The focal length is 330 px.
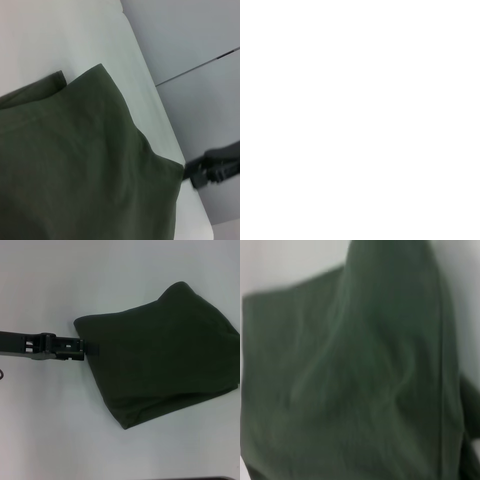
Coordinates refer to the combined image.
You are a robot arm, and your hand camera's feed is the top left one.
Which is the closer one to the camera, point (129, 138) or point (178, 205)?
point (129, 138)

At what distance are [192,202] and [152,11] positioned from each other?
46.4 centimetres

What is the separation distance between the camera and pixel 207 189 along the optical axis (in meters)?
0.816

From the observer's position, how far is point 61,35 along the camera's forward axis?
44.7cm

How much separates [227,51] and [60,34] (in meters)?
0.460

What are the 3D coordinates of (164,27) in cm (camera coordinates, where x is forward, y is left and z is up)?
(80.6, -10.9, 22.6)

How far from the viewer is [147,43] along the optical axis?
0.825 metres

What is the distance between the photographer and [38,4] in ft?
1.378

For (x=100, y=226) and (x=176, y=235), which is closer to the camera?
(x=100, y=226)

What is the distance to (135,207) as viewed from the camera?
0.343m

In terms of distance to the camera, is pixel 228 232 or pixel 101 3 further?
pixel 228 232

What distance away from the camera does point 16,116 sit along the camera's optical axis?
263mm

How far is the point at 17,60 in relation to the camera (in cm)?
33.4

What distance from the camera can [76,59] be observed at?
461 millimetres

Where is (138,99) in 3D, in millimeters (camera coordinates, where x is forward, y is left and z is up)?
(653, -38, 41)

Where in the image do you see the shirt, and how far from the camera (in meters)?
[62,171], 0.274 meters

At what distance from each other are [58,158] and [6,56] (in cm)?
11.8

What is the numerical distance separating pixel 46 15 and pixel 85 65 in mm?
90
